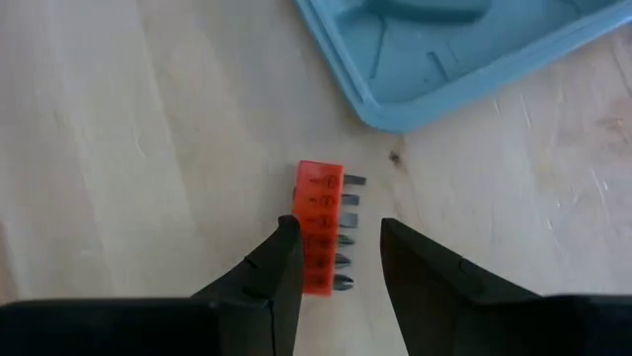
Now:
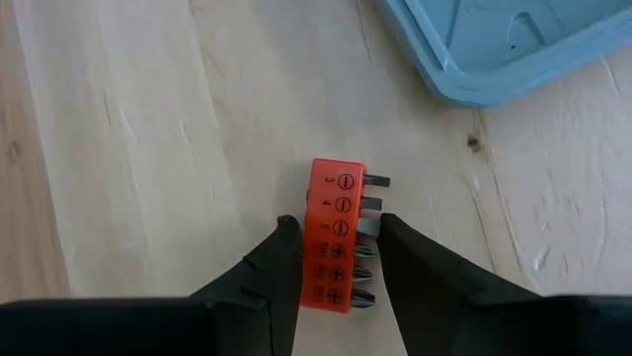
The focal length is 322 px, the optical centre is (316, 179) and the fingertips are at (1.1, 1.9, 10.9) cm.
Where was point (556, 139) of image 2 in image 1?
[458, 157]
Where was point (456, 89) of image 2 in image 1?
[377, 119]
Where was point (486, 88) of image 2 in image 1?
[402, 118]
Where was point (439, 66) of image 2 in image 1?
[361, 100]
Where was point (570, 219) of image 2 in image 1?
[468, 220]
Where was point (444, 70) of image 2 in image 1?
[365, 104]
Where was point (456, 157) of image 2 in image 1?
[381, 169]
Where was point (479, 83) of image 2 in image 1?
[396, 114]
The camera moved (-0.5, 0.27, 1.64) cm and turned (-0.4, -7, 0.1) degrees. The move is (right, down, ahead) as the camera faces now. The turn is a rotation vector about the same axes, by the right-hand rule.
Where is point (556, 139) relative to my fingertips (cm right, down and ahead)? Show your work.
In image 1: (458, 157)
Lens distortion: small
With the camera's turn undone = (458, 157) rotated by (0.4, 7, -0.1) degrees = (508, 153)
Parallax in x = 508 - 556 = -48 px
Pixels from centre = 508 - 316 = 192 px
Depth = (focal length * move right - pixels from centre * move ahead) / parallax = (322 * (-0.5) - 192 * 1.64) / (-48) = (-161 - 314.88) / (-48) = -475.88 / (-48) = 9.9 cm
Right of the camera = (x - centre x) * depth / focal length = (556 - 316) * 9.9 / 322 = 7.4 cm
Down from the camera = (y - centre y) * depth / focal length = (139 - 179) * 9.9 / 322 = -1.2 cm
Offset = (right, down, depth) - fingertips = (7.4, -1.2, 9.9) - (1.1, 1.9, 10.9) = (6.3, -3.1, -1.0) cm
If I closed now, would that point be between the fingertips? no
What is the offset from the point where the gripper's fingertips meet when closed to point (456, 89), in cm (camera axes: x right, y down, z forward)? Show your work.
In image 1: (377, 119)
Lens distortion: small
With the camera's turn undone = (377, 119) rotated by (0.4, 7, -0.1) degrees = (419, 115)
Parallax in x = 419 - 456 = -37 px
Pixels from centre = 419 - 316 = 103 px
Depth = (focal length * move right - pixels from centre * move ahead) / parallax = (322 * (-0.5) - 103 * 1.64) / (-37) = (-161 - 168.92) / (-37) = -329.92 / (-37) = 8.9 cm
Right of the camera = (x - centre x) * depth / focal length = (456 - 316) * 8.9 / 322 = 3.9 cm
Down from the camera = (y - centre y) * depth / focal length = (89 - 179) * 8.9 / 322 = -2.5 cm
Offset = (right, down, depth) - fingertips = (3.9, -2.5, 8.9) - (1.1, 1.9, 10.9) = (2.8, -4.4, -2.0) cm
If I closed now, would that point be between the fingertips? no
